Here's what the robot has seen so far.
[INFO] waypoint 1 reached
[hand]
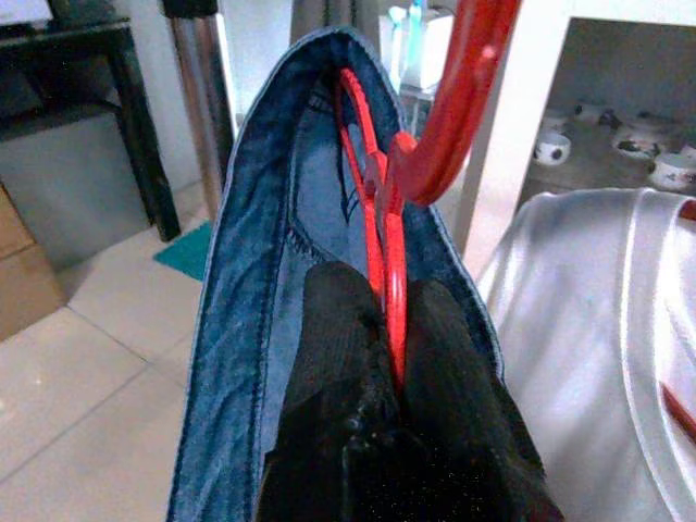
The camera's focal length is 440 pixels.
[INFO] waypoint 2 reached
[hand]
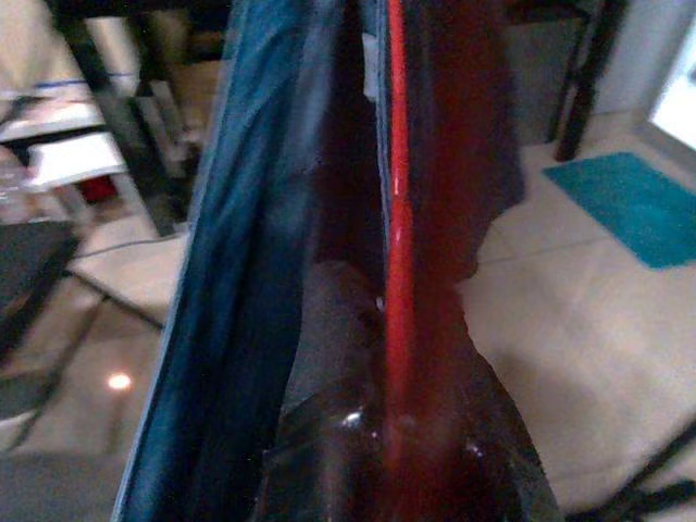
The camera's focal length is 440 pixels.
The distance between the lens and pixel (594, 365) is 87.2 centimetres.
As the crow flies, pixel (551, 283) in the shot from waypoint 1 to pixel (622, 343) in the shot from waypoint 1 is 6.3 centimetres.
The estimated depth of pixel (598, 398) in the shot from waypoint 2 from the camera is 84.1 centimetres.
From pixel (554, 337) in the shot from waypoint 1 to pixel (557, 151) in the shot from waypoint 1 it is 45.0 centimetres.
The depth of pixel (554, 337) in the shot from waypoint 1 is 28.3 centimetres.
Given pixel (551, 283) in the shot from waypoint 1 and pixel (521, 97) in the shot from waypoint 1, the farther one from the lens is pixel (521, 97) in the shot from waypoint 1.
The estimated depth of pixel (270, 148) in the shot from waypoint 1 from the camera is 17.8 centimetres.
